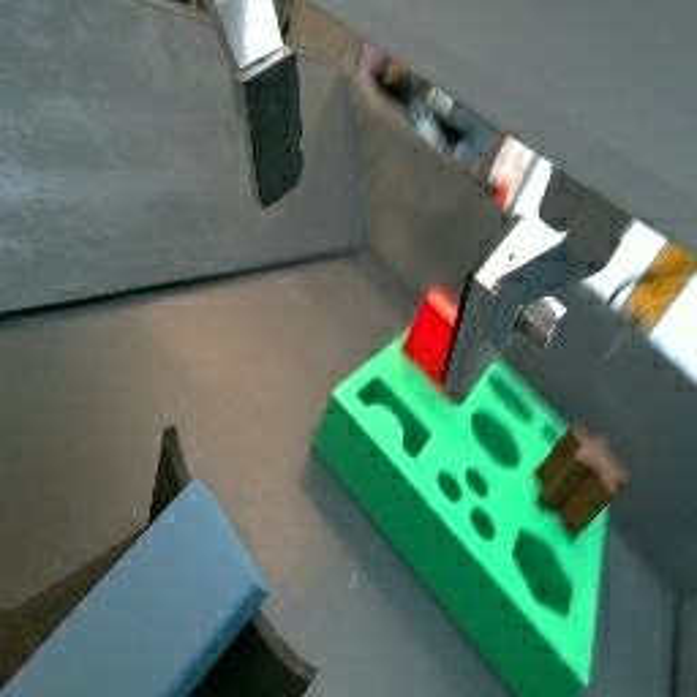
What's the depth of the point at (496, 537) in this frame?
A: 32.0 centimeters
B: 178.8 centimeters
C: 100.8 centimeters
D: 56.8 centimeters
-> A
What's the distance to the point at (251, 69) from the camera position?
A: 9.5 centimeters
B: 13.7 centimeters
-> B
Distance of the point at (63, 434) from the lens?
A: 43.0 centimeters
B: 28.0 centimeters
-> B
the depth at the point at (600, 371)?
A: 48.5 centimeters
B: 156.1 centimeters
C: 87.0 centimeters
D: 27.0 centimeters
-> A
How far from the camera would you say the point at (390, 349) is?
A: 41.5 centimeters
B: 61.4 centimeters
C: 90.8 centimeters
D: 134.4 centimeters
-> A
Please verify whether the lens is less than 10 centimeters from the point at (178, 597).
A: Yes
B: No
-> B
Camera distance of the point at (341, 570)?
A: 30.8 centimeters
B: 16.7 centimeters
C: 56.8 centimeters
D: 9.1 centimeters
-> A
